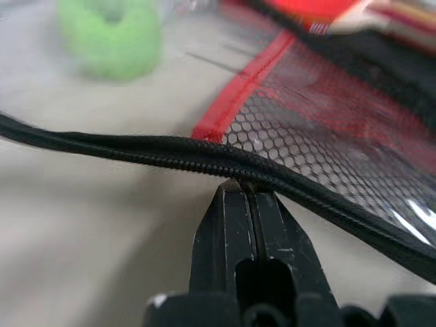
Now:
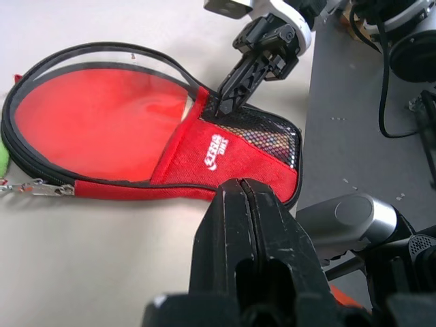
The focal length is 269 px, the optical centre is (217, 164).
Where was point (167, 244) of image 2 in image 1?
out of view
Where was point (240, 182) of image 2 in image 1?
on the gripper
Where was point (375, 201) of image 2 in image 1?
out of view
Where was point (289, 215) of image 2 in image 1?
on the gripper
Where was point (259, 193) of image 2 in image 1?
on the gripper
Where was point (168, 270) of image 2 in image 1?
out of view
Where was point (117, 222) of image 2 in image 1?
out of view
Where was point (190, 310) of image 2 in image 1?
on the gripper
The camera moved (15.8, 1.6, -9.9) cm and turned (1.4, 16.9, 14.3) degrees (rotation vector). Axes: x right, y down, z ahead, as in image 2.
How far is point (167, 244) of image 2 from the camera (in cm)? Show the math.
Same point in image 1: out of view, so can't triangulate
Depth ≈ 19.2 cm
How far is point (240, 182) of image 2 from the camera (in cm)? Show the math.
Same point in image 1: it moves with the camera, so can't triangulate
Depth ≈ 8.8 cm
